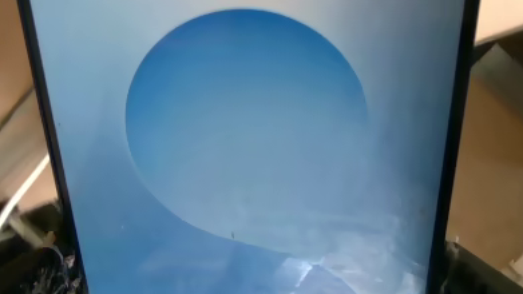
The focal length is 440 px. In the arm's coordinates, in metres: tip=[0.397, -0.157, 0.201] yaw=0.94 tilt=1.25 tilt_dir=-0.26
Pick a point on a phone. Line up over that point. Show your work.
Phone: at (257, 136)
Where the gripper would land: (255, 262)
Gap right in the image ≈ 0.021 m
Gap up in the image ≈ 0.014 m
Image right, in the arm's axes = (cos(yaw), sin(yaw)) = (cos(0.94), sin(0.94)) = (0.590, 0.808)
Image up, in the arm's axes = (-sin(yaw), cos(yaw)) = (-0.808, 0.590)
Move = gap right × image right + gap up × image up = 0.021 × (0.590, 0.808) + 0.014 × (-0.808, 0.590) = (0.001, 0.025) m
Goal = tip + move = (0.397, -0.157) + (0.001, 0.025) = (0.398, -0.132) m
Distance to move = √(0.001² + 0.025²) = 0.025 m
Lined up before moving (within 0.02 m)? 0.025 ≥ 0.02, so no
